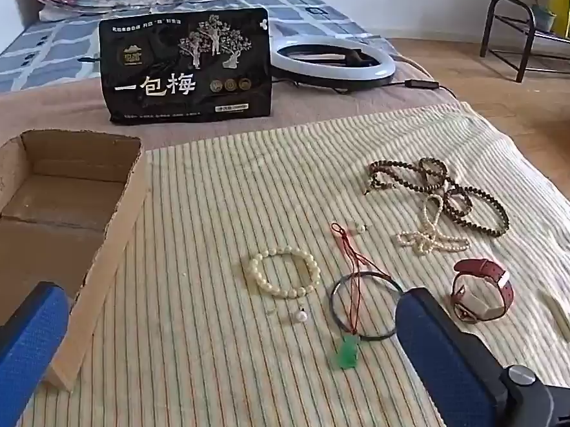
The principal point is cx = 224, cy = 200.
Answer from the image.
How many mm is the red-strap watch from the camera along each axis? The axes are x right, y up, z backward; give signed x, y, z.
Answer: (227, -116, -299)
